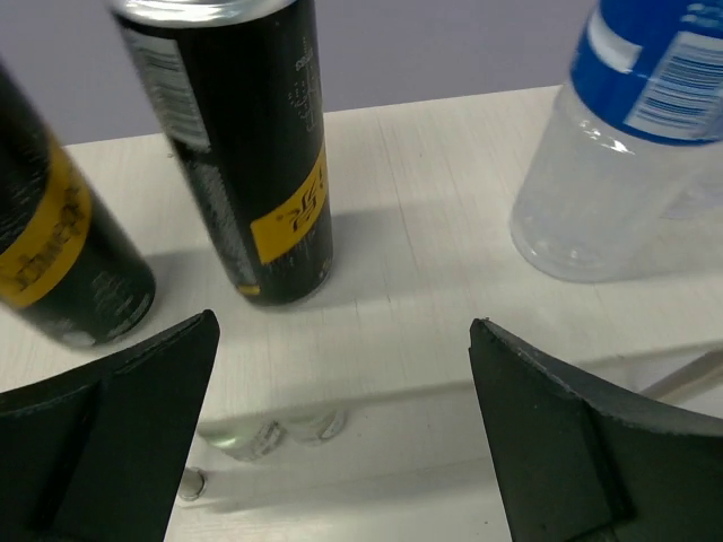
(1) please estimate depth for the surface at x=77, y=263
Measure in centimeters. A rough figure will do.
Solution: Maybe 17 centimeters.
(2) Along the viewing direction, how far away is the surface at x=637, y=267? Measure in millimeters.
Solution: Estimated at 234 millimeters.
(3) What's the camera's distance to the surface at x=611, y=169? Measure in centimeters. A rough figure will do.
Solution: Depth: 17 centimeters.
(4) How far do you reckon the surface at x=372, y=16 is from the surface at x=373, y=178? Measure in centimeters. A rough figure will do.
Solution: It comes to 20 centimeters.
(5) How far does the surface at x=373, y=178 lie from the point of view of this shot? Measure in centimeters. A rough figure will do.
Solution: Somewhere near 27 centimeters.
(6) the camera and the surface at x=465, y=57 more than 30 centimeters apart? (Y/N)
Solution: Y
